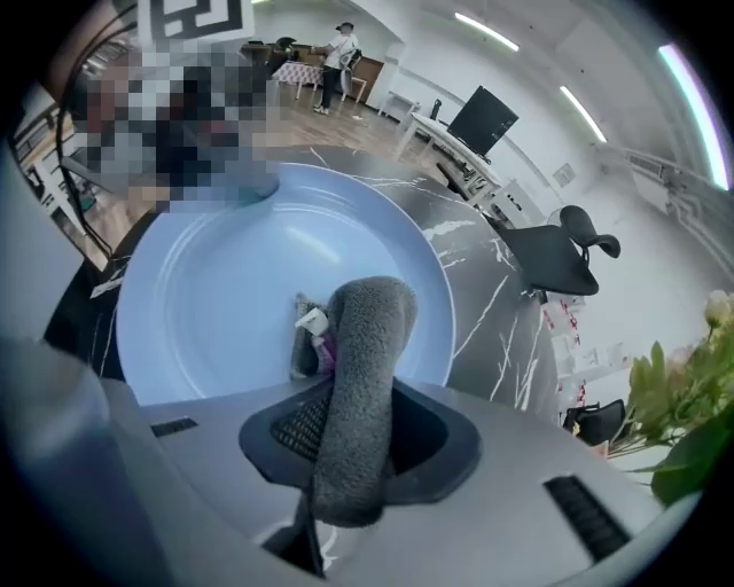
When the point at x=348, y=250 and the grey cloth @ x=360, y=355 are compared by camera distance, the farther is the point at x=348, y=250.
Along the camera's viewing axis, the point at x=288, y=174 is 14.4 centimetres out.
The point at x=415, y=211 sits 25.2 centimetres from the camera.
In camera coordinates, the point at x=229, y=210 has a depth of 12.3 centimetres.
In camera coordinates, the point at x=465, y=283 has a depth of 22.7 centimetres.
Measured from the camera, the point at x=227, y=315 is 10.2 centimetres away.
